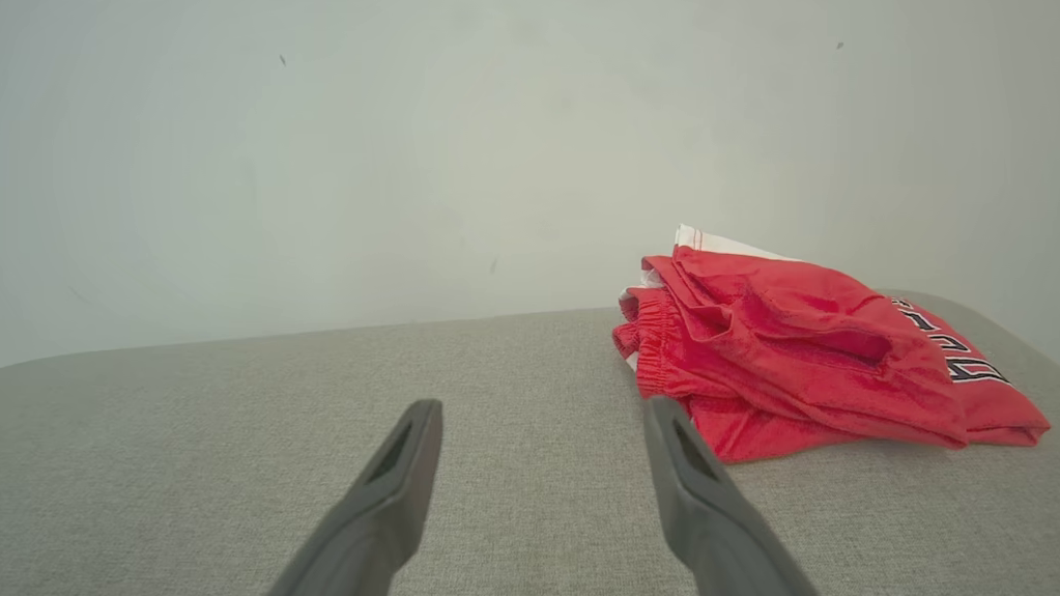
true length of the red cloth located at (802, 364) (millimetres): 223
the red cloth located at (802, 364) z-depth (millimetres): 252
